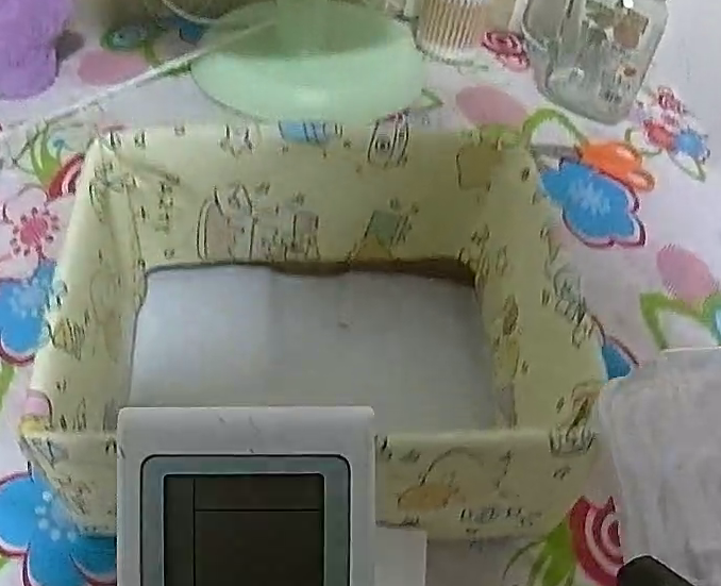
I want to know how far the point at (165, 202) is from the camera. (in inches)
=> That's 11.6 inches.
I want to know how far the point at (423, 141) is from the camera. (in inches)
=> That's 11.3 inches.
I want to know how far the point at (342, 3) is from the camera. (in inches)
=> That's 20.4 inches.
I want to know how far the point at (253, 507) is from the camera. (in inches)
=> That's 4.0 inches.
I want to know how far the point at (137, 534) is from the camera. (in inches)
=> That's 3.8 inches.
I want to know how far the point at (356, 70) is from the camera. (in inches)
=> That's 18.0 inches.
